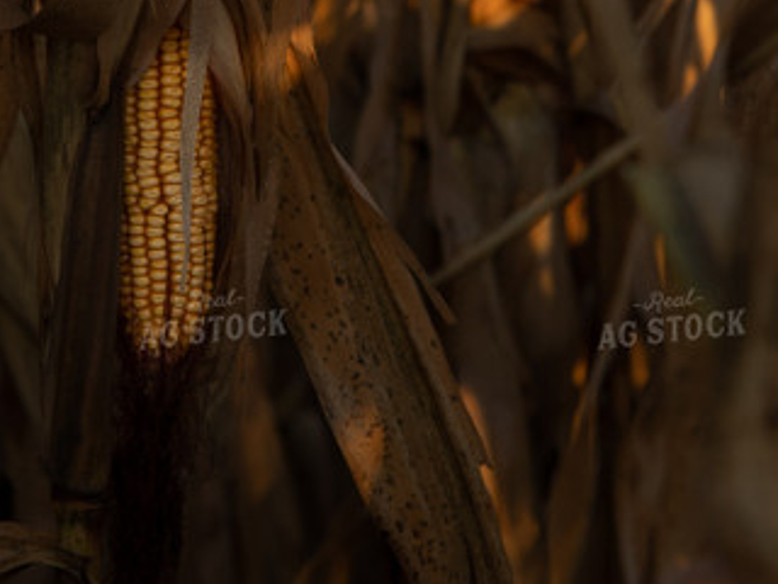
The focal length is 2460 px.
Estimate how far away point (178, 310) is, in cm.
123.1
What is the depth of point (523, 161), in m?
1.686
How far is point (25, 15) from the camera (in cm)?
122.0
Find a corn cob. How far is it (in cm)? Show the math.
Position in the image: (161, 208)
Opposite edges: (164, 354), (171, 30)
Size in pixels = sqrt((171 - 164)^2 + (354 - 30)^2) = 324 px
Actual size: about 16.2 cm
Distance = focal length * actual size / size in pixels = 2460 * 16.2 / 324 = 123.0 cm
